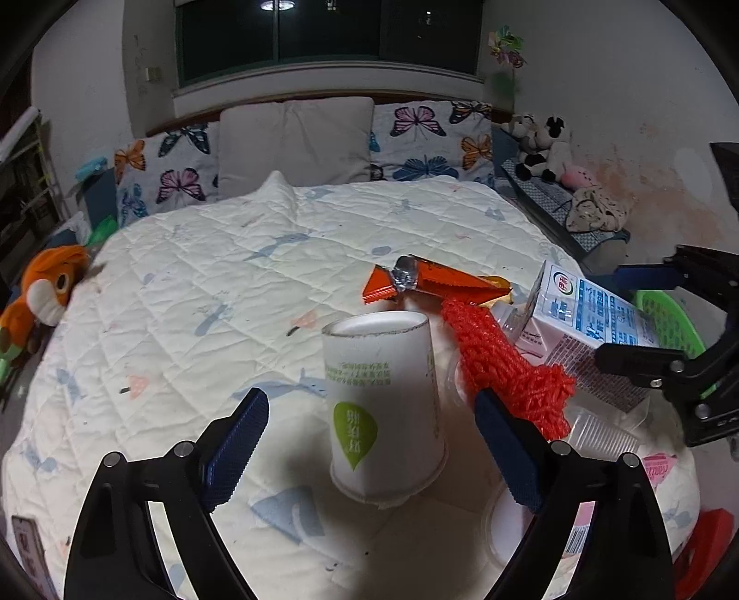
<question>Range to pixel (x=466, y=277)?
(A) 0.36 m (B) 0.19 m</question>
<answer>(B)</answer>
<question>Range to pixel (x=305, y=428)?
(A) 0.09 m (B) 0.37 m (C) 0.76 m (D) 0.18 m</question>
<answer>(D)</answer>
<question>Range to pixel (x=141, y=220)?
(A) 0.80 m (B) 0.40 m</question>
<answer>(B)</answer>
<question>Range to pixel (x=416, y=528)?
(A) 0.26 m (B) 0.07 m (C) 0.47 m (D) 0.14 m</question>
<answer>(D)</answer>
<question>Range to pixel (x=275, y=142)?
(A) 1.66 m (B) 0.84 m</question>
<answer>(B)</answer>
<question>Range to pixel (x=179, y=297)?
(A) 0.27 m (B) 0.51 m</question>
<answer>(A)</answer>
